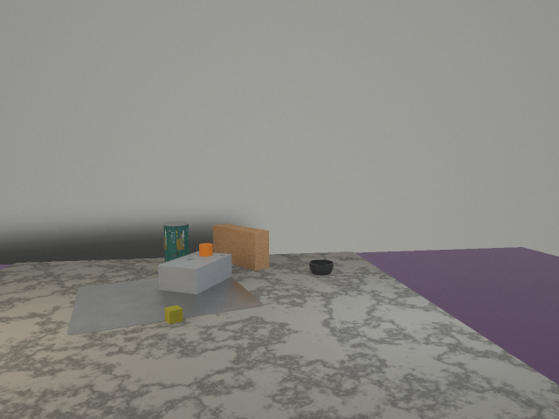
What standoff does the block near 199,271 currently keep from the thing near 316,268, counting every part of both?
19.6 centimetres
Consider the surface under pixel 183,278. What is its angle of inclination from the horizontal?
90°
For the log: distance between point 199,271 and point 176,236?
23.5 centimetres
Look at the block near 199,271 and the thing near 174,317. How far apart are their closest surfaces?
13.3 centimetres
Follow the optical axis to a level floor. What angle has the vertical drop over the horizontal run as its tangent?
6°
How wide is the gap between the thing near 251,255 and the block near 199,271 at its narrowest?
7.5 centimetres
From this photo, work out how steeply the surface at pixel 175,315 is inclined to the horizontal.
89°
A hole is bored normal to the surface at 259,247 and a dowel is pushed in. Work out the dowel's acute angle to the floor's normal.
90°
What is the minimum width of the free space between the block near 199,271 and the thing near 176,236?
6.7 centimetres
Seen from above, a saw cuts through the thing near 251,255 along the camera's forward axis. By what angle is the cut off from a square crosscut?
48°
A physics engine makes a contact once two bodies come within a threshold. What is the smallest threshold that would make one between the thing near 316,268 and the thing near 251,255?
11.5 centimetres
